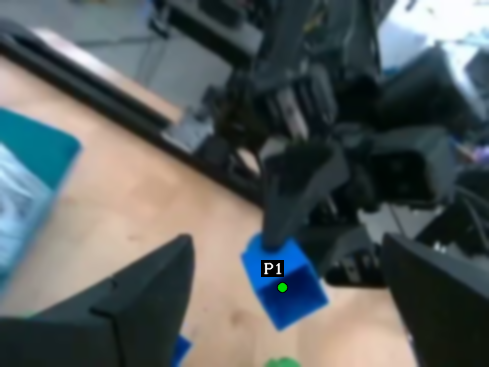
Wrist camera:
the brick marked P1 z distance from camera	17.9 centimeters
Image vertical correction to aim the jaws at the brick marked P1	Down
